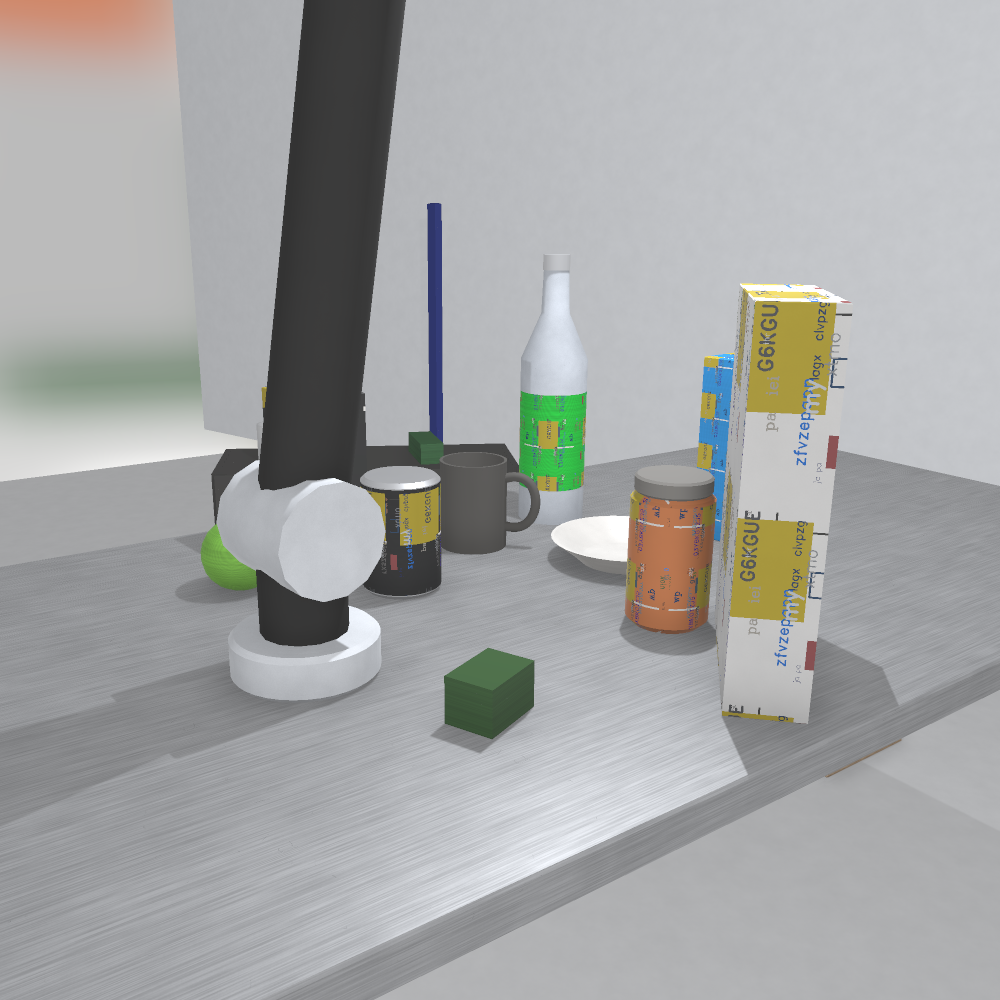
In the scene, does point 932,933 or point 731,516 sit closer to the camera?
point 731,516

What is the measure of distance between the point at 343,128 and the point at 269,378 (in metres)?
0.18

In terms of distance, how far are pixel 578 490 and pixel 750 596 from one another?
47.7 cm

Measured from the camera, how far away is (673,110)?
12.669 ft

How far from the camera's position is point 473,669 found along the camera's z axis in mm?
673

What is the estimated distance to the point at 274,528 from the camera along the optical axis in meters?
0.66

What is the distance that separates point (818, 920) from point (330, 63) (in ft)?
5.89

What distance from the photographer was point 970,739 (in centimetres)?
253.1

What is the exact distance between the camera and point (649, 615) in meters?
0.82

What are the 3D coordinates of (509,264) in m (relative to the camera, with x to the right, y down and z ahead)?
(0.044, -1.089, 4.494)

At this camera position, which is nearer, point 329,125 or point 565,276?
point 329,125

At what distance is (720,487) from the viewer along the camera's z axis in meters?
1.05

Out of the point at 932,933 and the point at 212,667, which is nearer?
the point at 212,667

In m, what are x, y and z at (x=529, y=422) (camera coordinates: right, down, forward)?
(0.033, -0.088, 1.098)

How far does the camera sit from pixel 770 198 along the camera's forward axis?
12.152 ft

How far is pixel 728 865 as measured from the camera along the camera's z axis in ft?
6.63

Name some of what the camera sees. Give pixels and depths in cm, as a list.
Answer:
- bottle [553,404]: 108.0 cm
- block [489,692]: 64.4 cm

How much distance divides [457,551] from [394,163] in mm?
4158
